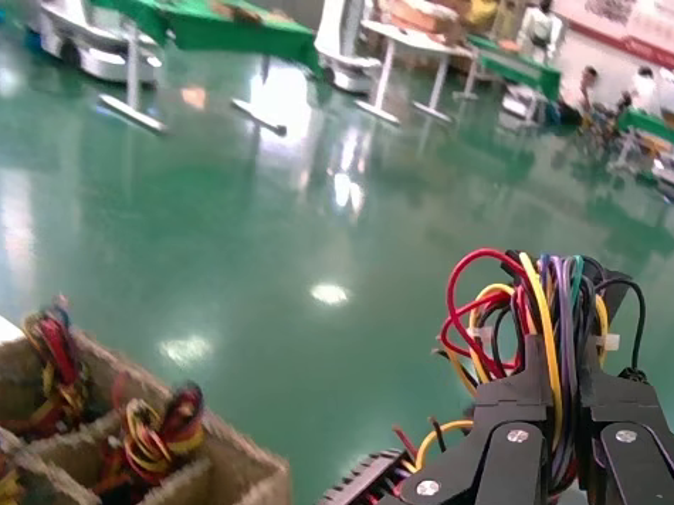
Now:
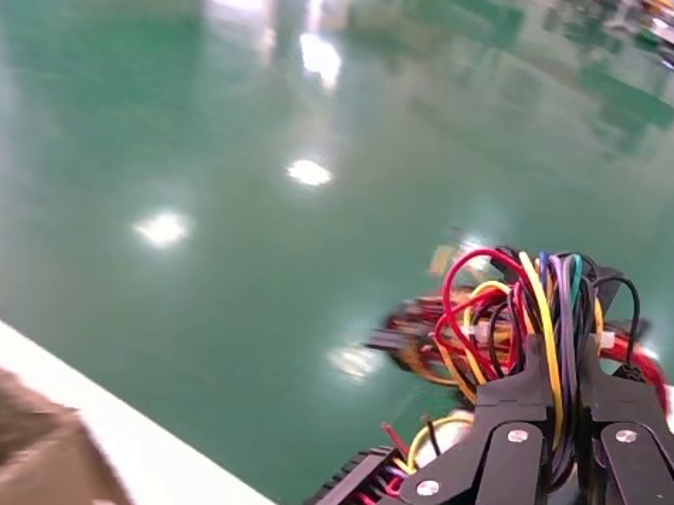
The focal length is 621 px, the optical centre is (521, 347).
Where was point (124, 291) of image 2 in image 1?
hidden
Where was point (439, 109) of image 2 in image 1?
[460, 241]
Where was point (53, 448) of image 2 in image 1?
[266, 487]
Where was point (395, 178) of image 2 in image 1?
[421, 301]
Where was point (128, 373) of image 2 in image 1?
hidden
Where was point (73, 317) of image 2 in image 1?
hidden
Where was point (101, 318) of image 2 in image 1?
hidden
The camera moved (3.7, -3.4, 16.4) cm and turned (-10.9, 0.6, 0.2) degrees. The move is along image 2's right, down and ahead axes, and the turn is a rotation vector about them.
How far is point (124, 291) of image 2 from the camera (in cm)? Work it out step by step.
Match in image 1: hidden, so can't triangulate
Estimated depth ~ 171.2 cm
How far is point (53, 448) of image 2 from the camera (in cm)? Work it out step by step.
Match in image 1: (266, 487)
Lens distortion: small
Corrected for the turn = (266, 487) rotated by (10.9, -0.6, -0.2) degrees = (265, 368)
Shift in x = 265 - 53 = 212 px
Pixels from centre = 265 - 521 = -256 px
Depth = (focal length * move right - pixels from centre * move ahead) / shift = (621 * 3.7 - (-256) * 16.4) / 212 = (2297.7 - (-4198.4)) / 212 = 6496.1 / 212 = 30.6 cm
